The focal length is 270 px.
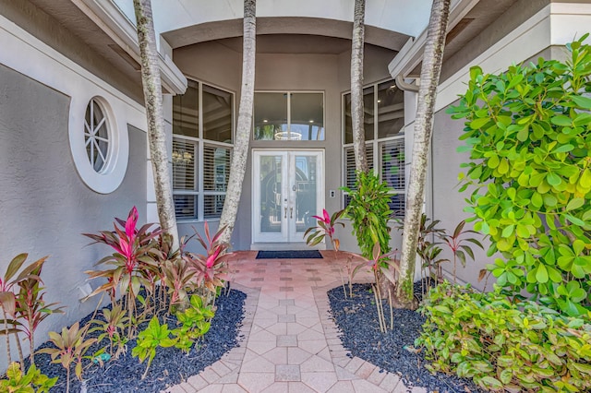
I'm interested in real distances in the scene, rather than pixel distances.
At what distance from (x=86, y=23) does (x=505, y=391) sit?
420 centimetres

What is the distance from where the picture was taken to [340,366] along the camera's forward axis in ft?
6.29

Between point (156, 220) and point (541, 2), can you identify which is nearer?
point (541, 2)

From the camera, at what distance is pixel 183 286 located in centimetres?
213

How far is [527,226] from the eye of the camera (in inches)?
60.4

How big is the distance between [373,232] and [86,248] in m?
2.83

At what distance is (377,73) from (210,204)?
4155 mm

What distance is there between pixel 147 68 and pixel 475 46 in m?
3.36

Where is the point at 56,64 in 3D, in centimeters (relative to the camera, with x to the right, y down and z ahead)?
(-209, -116, 234)

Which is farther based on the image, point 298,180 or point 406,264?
point 298,180

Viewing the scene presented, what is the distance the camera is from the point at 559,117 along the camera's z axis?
1.51 metres

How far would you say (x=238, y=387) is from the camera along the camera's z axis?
171cm

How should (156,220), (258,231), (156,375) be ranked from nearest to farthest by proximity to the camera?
(156,375), (156,220), (258,231)

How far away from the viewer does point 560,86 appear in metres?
1.58

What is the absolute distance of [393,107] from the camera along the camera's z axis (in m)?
4.98

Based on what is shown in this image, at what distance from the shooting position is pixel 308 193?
6039 millimetres

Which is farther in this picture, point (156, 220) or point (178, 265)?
point (156, 220)

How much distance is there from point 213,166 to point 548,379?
531 centimetres

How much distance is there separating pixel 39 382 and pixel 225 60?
18.6 ft

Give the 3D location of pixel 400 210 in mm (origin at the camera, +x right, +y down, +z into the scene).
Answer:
(1882, 257, 4812)

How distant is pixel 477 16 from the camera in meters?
2.57

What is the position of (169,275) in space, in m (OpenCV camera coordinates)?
(-0.99, 0.62, 2.10)

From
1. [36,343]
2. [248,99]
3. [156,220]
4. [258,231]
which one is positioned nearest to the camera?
[36,343]
